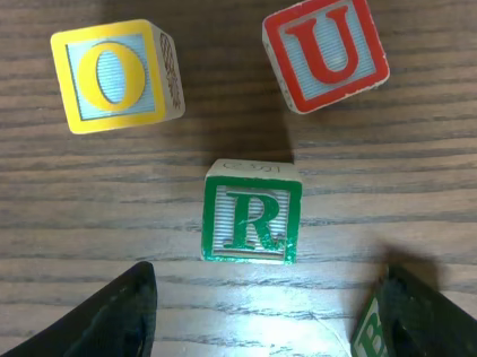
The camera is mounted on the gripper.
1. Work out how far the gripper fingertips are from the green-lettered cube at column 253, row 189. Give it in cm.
3 centimetres.
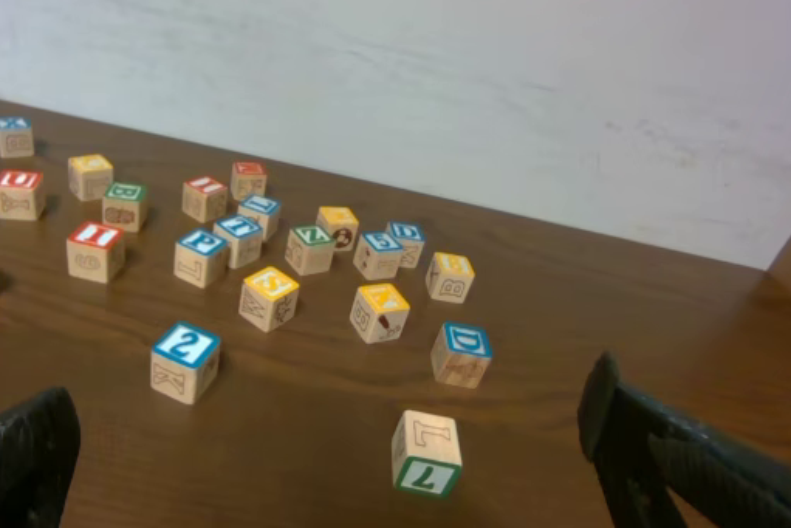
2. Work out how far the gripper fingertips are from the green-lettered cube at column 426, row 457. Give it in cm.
19 centimetres.
